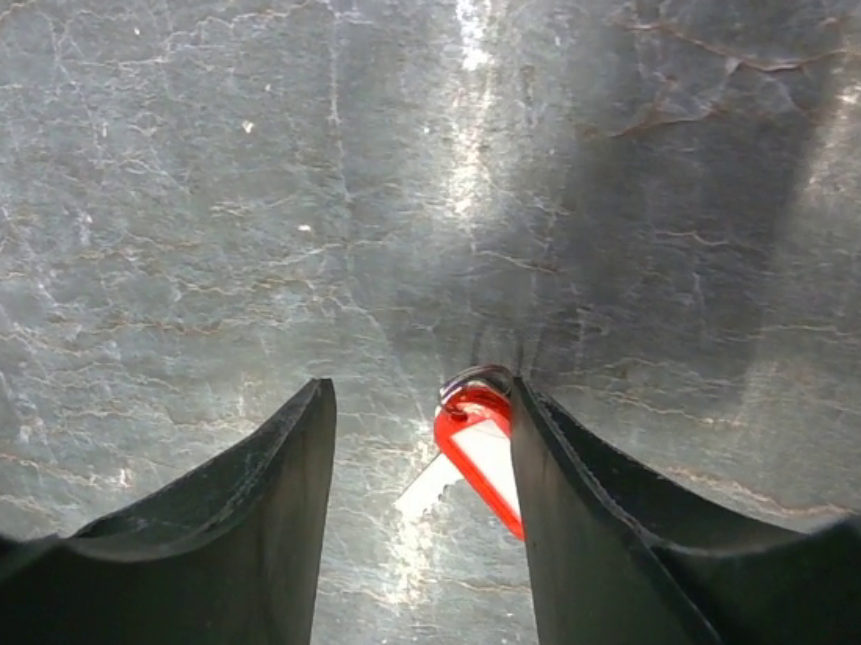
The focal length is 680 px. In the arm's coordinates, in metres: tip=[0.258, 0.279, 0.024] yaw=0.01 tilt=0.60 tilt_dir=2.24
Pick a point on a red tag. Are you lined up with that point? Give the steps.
Red tag: at (473, 425)
Going straight down, the gripper lands at: (444, 368)
Offset right in the image ≈ 0.010 m
Offset up in the image ≈ -0.010 m
Image right, in the arm's axes = (cos(yaw), sin(yaw)) = (cos(0.01), sin(0.01)) = (1.000, 0.010)
Image up, in the arm's axes = (-sin(yaw), cos(yaw)) = (-0.010, 1.000)
Move = offset right * image right + offset up * image up = 0.010 * (1.000, 0.010) + (-0.010) * (-0.010, 1.000) = (0.010, -0.010) m
Target = tip + move = (0.258, 0.279) + (0.010, -0.010) = (0.268, 0.269) m
Distance to move = sqrt(0.010^2 + (-0.010)^2) = 0.014 m
Lined up (within 0.02 m)? 0.014 < 0.02, so yes
